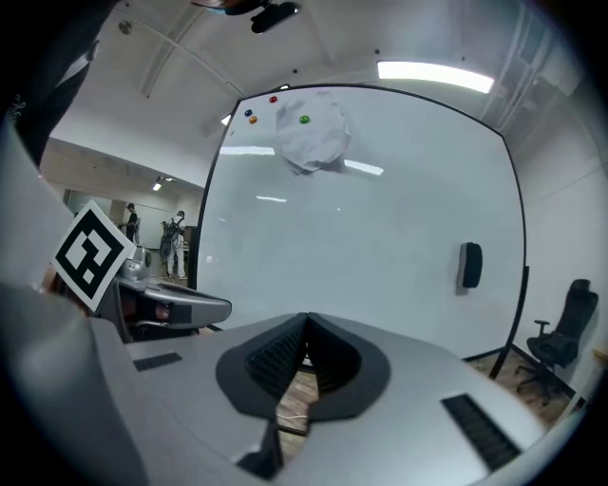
- How far do you reckon the surface at (176, 207) is from the crumpled paper sheet near (316, 139) (cm)?
- 506.3 centimetres
- What's the z-distance of the crumpled paper sheet near (316, 139) from the camera (cm)?
- 34.5 centimetres
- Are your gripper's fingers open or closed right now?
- Closed, or very nearly so
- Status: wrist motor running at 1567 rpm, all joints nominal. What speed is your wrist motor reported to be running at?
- My wrist motor is reported to be running at 1567 rpm.
- How far is the surface at (369, 136) from where the picture was taken (cm)?
- 33.1 centimetres
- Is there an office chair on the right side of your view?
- Yes, there is a black office chair on the right.
- Would the surface at (176, 207) be farther from the viewpoint than the surface at (260, 219)? (yes/no)
- yes
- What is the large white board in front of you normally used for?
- Writing and drawing with markers
